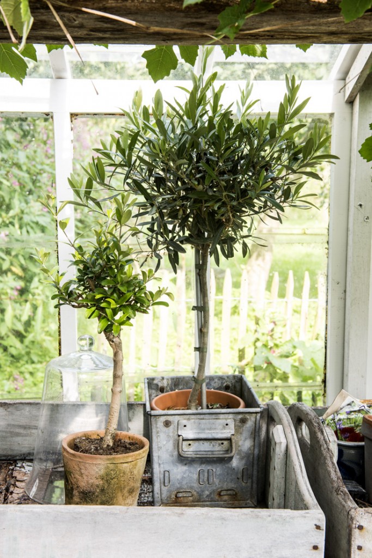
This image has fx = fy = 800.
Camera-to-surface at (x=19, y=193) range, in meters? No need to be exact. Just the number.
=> 2.1
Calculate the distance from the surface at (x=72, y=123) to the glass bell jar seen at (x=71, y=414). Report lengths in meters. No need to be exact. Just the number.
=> 0.8
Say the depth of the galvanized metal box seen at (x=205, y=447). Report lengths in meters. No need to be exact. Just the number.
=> 1.5
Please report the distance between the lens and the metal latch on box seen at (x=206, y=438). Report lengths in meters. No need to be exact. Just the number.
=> 1.5
